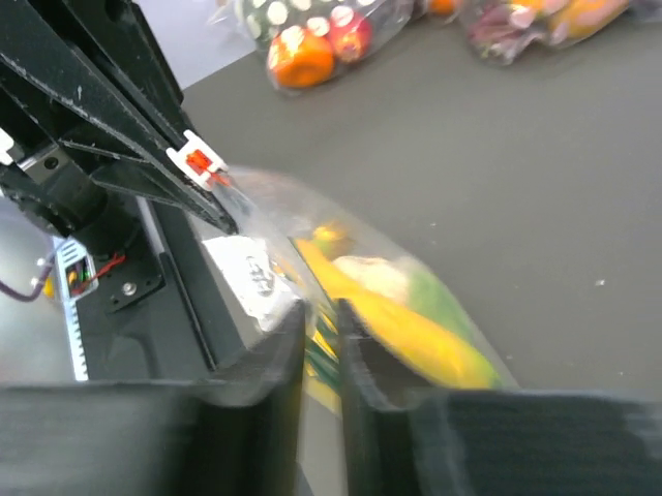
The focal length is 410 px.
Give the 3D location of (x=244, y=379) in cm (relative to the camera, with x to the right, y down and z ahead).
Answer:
(-1.6, 2.5, 7.7)

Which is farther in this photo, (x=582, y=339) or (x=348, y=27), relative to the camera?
(x=348, y=27)

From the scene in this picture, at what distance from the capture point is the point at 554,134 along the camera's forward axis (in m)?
0.44

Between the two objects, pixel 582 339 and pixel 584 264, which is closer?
pixel 582 339

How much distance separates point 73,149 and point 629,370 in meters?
0.39

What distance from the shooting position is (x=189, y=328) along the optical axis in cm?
41.2

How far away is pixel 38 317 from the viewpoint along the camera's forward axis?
0.47m

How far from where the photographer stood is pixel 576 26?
46.8 cm

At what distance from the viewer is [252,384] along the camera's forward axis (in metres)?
0.07

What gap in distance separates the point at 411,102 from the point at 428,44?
0.12 meters

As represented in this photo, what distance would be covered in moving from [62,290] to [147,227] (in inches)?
4.81

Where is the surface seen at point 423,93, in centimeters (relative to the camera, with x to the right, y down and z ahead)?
(11.9, -20.3, 51.8)

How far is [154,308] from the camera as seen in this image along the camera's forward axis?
1.422 feet

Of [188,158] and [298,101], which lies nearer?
[188,158]

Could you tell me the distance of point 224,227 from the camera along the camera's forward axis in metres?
0.15

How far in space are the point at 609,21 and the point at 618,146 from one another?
0.602 feet

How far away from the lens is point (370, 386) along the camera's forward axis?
0.07 metres
